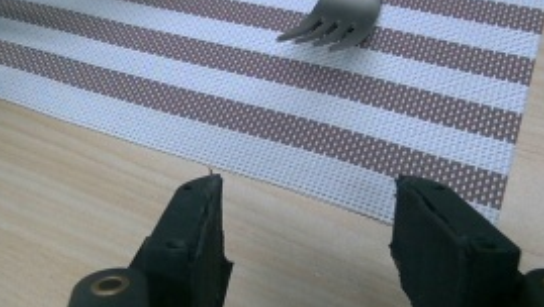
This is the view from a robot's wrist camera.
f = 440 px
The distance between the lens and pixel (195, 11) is 18.0 cm.
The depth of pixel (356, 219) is 12.9 cm.
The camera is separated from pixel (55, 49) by 18.1 cm.
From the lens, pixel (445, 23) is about 15.9 cm away.
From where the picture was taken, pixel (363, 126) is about 14.3 cm away.
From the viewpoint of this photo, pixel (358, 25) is 15.6 cm away.
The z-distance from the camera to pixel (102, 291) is 6.3 cm.
